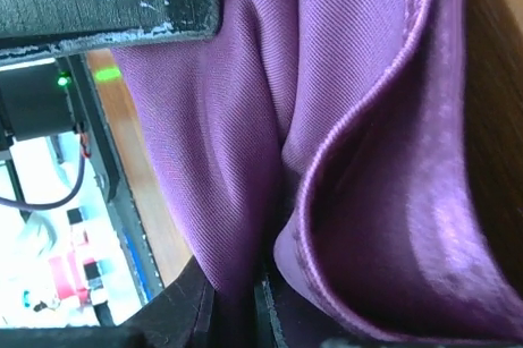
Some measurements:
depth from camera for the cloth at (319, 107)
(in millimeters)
Somewhere near 96 millimeters.
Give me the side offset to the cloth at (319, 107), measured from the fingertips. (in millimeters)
It comes to 18 millimeters right.
